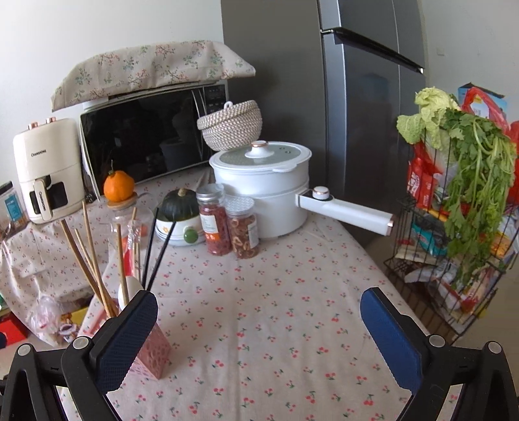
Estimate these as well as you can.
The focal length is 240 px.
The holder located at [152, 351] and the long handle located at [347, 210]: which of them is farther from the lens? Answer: the long handle
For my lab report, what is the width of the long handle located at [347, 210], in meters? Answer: 0.042 meters
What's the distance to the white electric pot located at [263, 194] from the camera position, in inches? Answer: 19.3 inches
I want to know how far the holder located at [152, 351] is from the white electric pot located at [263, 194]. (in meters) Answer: 0.357 meters
